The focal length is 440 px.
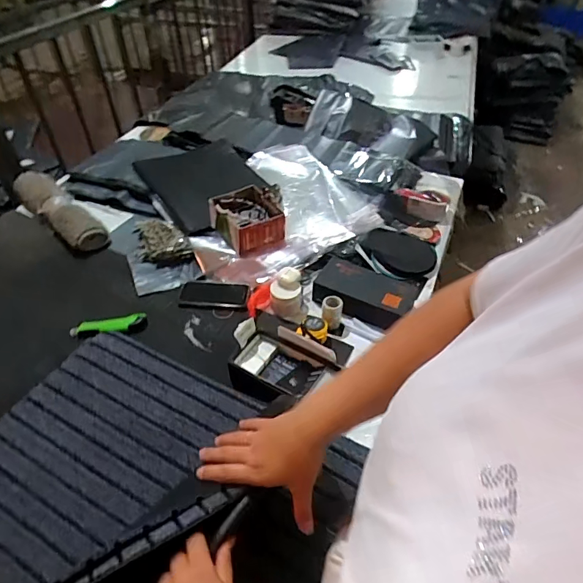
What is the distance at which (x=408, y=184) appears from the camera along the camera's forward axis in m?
1.281

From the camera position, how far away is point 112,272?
3.381ft

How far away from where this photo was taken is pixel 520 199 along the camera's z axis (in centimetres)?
261.9

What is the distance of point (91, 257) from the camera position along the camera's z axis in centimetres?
107.9

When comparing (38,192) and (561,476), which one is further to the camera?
(38,192)

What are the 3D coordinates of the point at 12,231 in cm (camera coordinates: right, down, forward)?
(-78.3, -16.9, 123.1)

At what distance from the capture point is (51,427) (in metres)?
0.698

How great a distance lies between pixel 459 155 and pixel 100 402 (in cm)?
133.0

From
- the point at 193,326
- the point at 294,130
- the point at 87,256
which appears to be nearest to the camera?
the point at 193,326

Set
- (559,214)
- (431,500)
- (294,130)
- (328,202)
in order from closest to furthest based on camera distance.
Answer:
(431,500) → (328,202) → (294,130) → (559,214)

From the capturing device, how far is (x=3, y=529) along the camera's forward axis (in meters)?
0.598

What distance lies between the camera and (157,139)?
147.7 cm

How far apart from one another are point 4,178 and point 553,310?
182.7cm

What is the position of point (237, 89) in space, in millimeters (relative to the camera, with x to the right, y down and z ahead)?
(-215, -801, 1747)

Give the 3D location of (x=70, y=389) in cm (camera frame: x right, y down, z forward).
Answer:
(-37.6, 16.7, 74.4)

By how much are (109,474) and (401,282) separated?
711 millimetres

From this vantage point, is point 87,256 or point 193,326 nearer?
point 193,326

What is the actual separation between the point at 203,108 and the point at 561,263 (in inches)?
61.41

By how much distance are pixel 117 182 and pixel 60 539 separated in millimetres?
943

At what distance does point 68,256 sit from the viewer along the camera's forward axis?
1.062m

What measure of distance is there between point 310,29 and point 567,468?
101.25 inches

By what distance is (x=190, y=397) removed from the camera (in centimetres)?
73.9

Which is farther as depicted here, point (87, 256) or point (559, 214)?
point (559, 214)
